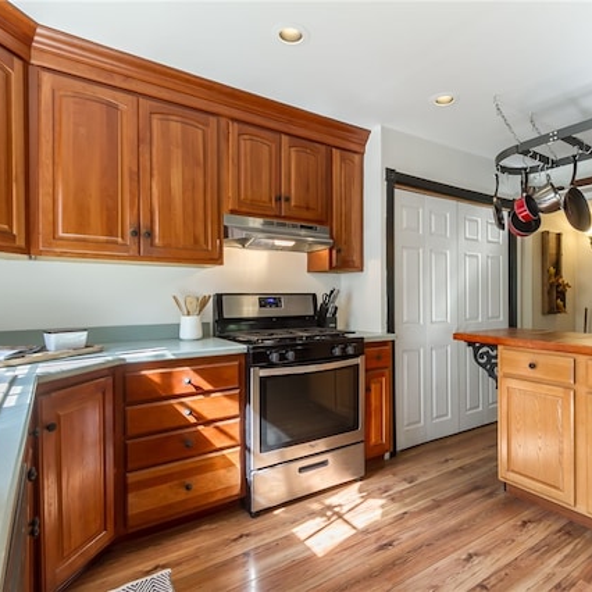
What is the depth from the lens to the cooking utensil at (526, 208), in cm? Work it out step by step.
Edges: (520, 196), (533, 220)
Physical span parallel to the image plane ≈ 17.6 cm
Span in the image = √((533 - 520)² + (220 - 196)²) = 27 px
Focal length ≈ 410 px
Distance from the camera = focal length · physical span / span in the image = 410 · 17.6 / 27 = 267.3 cm
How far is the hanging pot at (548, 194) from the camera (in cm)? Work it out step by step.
Edges: (561, 186), (539, 212)
Physical span parallel to the image plane ≈ 21.6 cm
Span in the image = √((561 - 539)² + (212 - 186)²) = 34 px
Distance from the camera = focal length · physical span / span in the image = 410 · 21.6 / 34 = 260.5 cm
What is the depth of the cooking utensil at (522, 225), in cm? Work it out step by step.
Edges: (508, 223), (541, 223)
Physical span parallel to the image plane ≈ 21.9 cm
Span in the image = 541 - 508 = 33 px
Distance from the camera = focal length · physical span / span in the image = 410 · 21.9 / 33 = 272.1 cm
